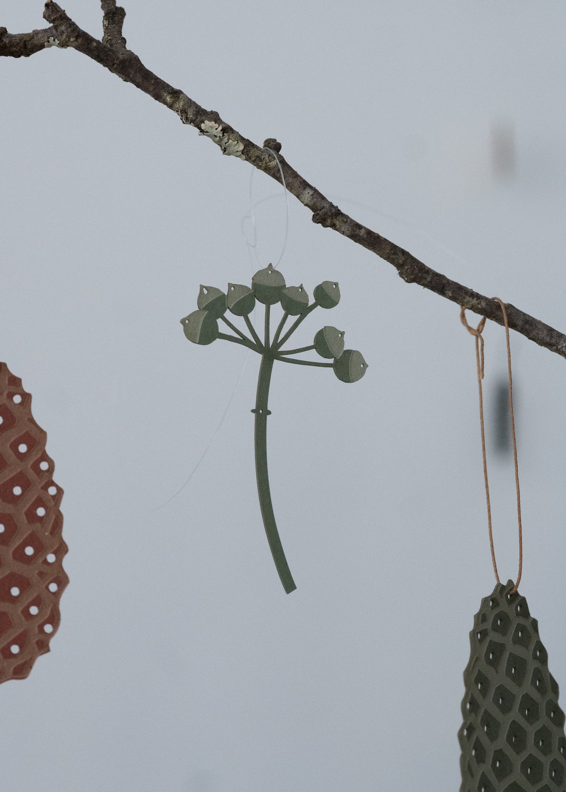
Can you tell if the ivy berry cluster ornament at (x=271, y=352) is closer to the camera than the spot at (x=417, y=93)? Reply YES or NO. YES.
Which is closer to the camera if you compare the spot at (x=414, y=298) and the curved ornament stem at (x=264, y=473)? The curved ornament stem at (x=264, y=473).
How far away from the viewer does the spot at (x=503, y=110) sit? Approx. 48.7 cm.
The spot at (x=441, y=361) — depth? Approx. 50.0 cm.
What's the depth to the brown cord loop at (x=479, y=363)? Approx. 38.1 cm.
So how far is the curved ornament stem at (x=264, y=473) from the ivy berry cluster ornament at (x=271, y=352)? Approx. 3.9 cm.
